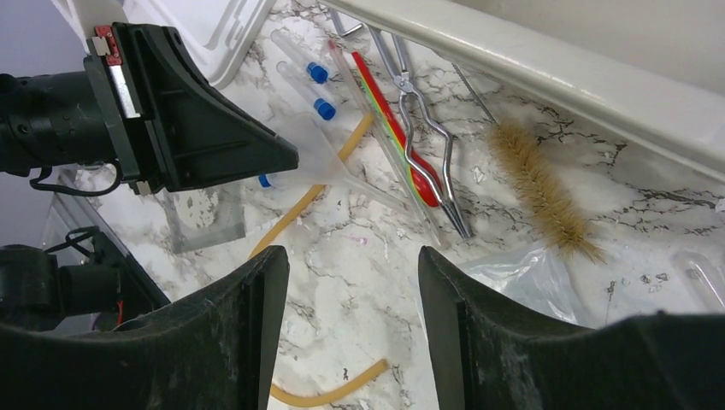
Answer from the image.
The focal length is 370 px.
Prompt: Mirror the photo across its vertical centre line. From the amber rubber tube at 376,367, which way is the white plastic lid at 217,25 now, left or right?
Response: Right

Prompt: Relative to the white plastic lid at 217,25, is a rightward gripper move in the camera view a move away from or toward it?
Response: Away from

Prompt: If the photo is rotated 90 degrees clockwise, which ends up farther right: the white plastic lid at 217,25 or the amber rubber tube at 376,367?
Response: The white plastic lid

